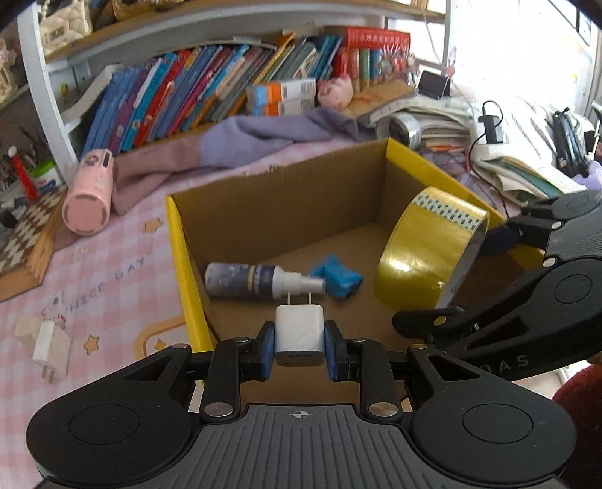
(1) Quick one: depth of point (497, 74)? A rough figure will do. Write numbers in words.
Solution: Nine hundred forty millimetres.
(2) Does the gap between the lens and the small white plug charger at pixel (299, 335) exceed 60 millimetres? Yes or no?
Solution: Yes.
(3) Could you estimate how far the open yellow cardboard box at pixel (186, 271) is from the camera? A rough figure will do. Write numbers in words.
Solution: One hundred seventy millimetres.
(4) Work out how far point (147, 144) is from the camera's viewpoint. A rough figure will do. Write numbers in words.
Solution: Five hundred twenty-six millimetres.
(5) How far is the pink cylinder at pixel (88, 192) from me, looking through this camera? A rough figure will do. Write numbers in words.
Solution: Three hundred thirty millimetres.
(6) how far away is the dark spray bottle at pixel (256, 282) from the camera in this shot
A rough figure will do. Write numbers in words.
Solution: Two hundred sixty-six millimetres.
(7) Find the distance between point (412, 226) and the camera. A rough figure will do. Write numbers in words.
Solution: One hundred fifty-one millimetres.
